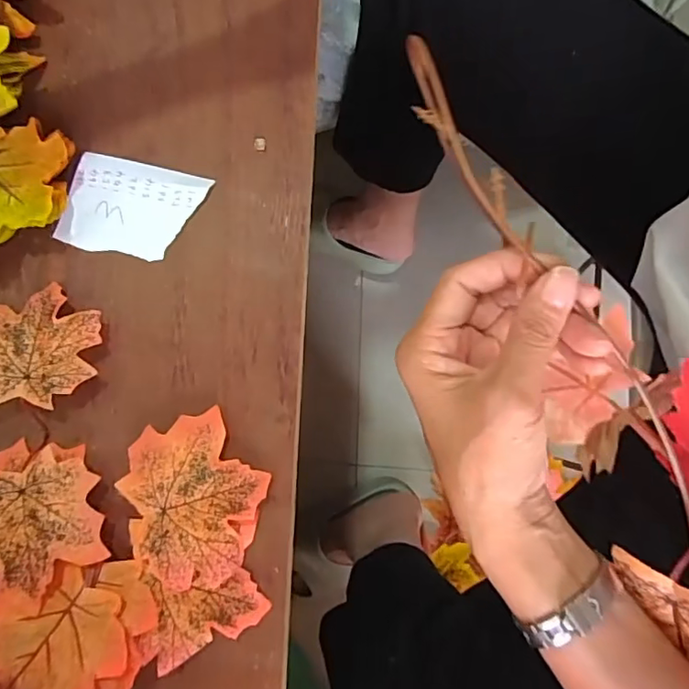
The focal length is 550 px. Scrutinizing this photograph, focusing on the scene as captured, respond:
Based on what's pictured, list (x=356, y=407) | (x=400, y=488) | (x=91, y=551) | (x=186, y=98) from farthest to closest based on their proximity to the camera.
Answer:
(x=356, y=407), (x=400, y=488), (x=186, y=98), (x=91, y=551)

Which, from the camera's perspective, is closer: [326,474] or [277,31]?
[277,31]

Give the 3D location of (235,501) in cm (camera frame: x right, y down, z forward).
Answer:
(-6.3, 8.9, 32.0)

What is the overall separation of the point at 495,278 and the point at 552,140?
0.875ft

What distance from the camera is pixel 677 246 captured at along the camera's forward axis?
37.5cm

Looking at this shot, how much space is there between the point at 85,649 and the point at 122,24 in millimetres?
411

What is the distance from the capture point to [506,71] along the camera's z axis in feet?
1.39

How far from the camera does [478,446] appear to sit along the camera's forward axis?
9.22 inches

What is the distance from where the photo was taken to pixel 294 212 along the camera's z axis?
353 millimetres

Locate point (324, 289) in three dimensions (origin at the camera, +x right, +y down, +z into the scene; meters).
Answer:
(-0.031, -0.081, 0.802)

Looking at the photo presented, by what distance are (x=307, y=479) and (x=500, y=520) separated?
54.6 centimetres

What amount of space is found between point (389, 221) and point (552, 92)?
27.9 centimetres

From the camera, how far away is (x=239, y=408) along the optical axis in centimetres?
33.5

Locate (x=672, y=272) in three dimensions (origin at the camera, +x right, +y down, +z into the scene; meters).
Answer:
(0.208, -0.047, 0.372)

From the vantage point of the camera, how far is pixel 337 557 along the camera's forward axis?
0.67 meters

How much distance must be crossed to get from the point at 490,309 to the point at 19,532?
0.952 ft

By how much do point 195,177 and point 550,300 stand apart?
0.24 metres

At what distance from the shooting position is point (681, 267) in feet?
1.22

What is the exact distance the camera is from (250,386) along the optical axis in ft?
1.11

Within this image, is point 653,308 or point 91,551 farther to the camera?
point 653,308

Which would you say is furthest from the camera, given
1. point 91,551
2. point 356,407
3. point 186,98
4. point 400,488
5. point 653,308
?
point 356,407

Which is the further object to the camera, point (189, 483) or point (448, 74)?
point (448, 74)

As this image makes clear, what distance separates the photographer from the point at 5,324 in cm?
34.2
